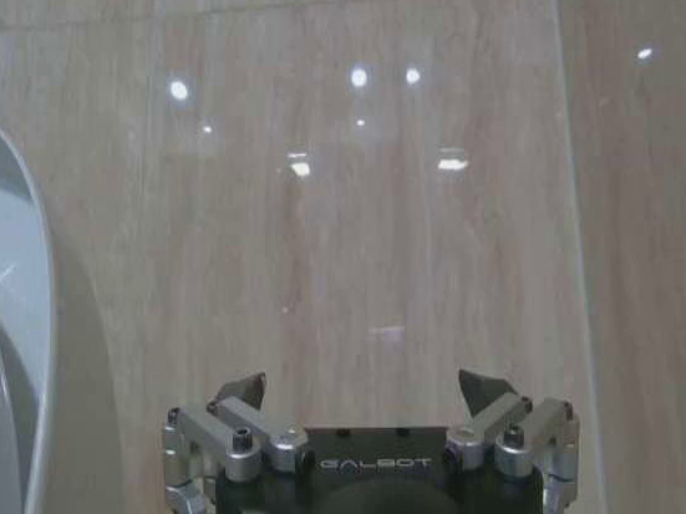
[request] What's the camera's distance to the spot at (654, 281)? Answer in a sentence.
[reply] The spot at (654, 281) lies at roughly 33.3 centimetres from the camera.
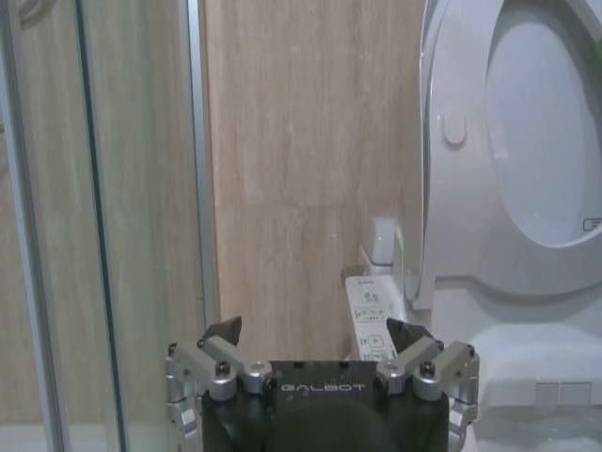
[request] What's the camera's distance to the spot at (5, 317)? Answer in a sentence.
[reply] The spot at (5, 317) lies at roughly 81.1 centimetres from the camera.
